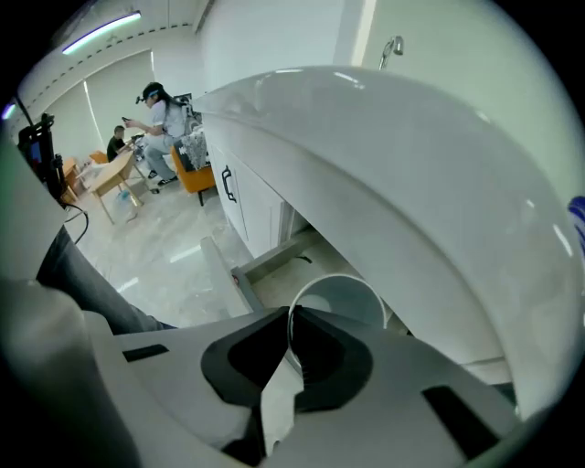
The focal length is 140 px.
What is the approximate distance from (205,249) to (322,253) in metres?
0.23

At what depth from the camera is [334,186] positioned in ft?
0.36

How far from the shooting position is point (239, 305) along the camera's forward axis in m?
0.12

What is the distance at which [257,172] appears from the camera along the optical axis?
224 mm

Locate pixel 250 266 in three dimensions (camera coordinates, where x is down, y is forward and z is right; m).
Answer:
(0.045, 0.216, -0.068)

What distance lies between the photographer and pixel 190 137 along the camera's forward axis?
0.65 m

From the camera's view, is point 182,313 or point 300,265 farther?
point 182,313

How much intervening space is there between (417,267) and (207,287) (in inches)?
34.61

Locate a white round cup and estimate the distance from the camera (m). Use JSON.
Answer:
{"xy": [335, 294], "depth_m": 0.120}

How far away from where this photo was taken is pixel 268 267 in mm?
245

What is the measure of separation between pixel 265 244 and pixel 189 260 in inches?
27.82

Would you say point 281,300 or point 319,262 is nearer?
point 281,300

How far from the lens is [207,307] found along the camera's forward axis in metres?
0.63

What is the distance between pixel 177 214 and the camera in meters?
0.95

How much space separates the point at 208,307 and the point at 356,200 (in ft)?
2.74

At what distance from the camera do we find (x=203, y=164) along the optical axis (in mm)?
797

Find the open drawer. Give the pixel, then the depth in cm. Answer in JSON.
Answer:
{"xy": [260, 268], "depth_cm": 22.9}

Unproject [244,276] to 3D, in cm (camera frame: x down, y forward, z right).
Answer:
(5.4, 18.5, -6.9)

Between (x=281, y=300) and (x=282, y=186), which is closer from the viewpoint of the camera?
(x=282, y=186)
